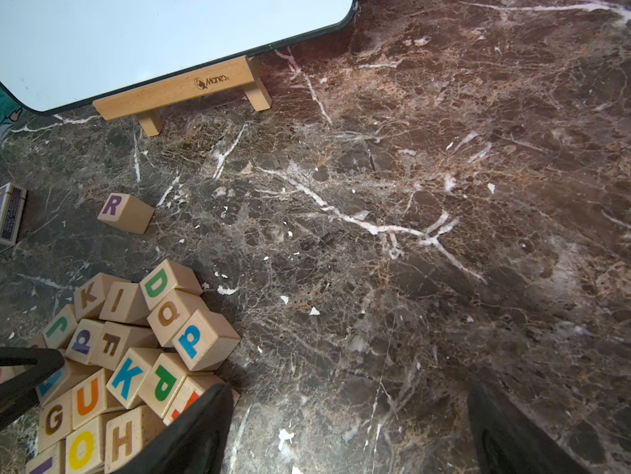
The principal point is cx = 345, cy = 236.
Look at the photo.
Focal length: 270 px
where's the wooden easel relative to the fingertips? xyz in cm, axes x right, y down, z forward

-10.4, -20.3, 15.9

